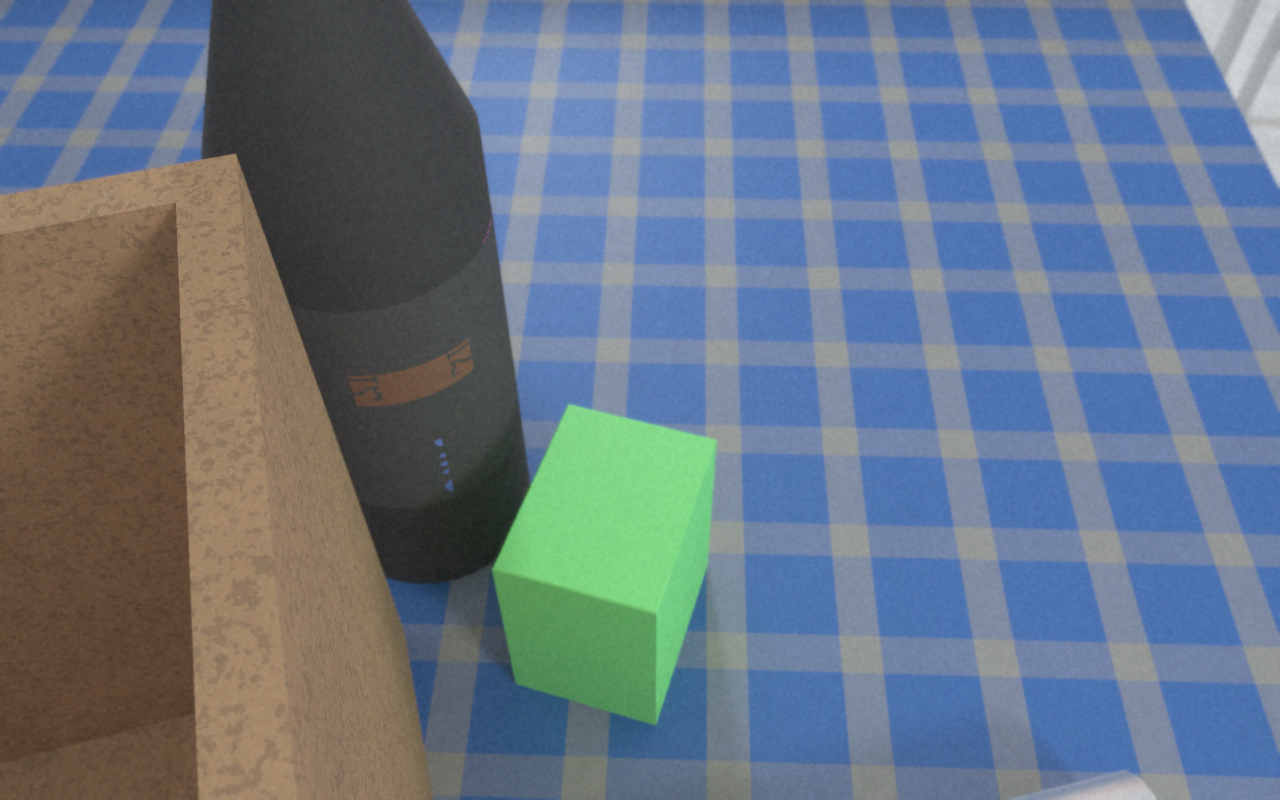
How far do you reckon pixel (47, 304) is from the block at (607, 561)? (Unit: m) Tell me briefly.
Answer:
roughly 0.131 m
How far do you reckon pixel (521, 514) is from pixel (426, 749)? (Unit: m) Tell me briefly.
Answer:
roughly 0.076 m
How far do you reckon pixel (41, 681) is from pixel (1097, 541)? (Unit: m) Tell me briefly.
Answer:
roughly 0.292 m
How far do you reckon pixel (207, 540) is from pixel (162, 70)? (Unit: m) Tell me briefly.
Answer:
roughly 0.424 m
